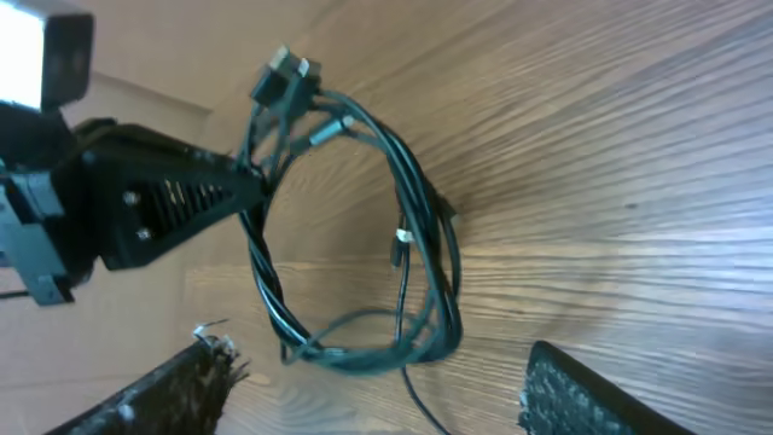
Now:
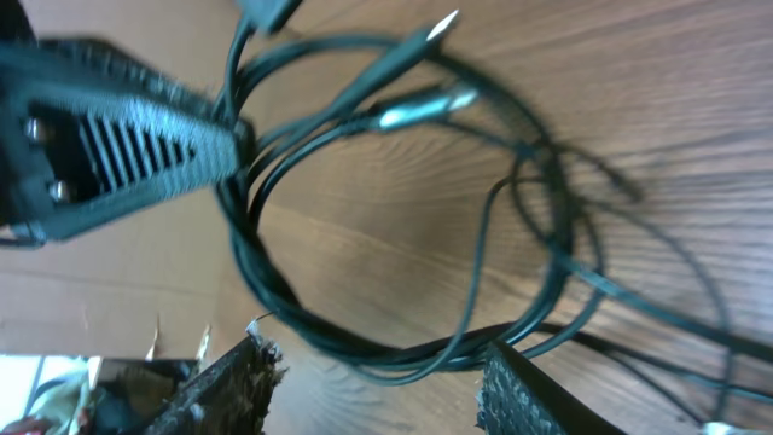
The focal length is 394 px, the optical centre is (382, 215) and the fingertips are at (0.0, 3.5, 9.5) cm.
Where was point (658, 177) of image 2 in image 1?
[472, 148]
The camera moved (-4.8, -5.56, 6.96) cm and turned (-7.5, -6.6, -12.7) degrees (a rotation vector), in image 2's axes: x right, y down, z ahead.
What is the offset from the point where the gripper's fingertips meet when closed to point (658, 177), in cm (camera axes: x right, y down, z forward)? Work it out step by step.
Same point in image 1: (472, 148)
Lens distortion: small
Without the rotation = (472, 148) rotated by (7.5, 6.6, 12.7) degrees = (544, 119)
Parallax in x = 544 − 658 = -114 px
Pixels from centre = 544 − 382 = 162 px
Depth = (focal length × move right − pixels from centre × move ahead) / parallax = (394 × (-4.8) − 162 × 6.96) / (-114) = (-1891.2 − 1127.52) / (-114) = -3018.72 / (-114) = 26.5 cm
Right of the camera ≈ 18.8 cm
Down from the camera ≈ -2.6 cm
Offset = (right, down, depth) − fingertips = (18.8, -2.6, 26.5) − (0.0, 3.5, 9.5) = (18.8, -6.1, 17.0) cm
Between the fingers? no
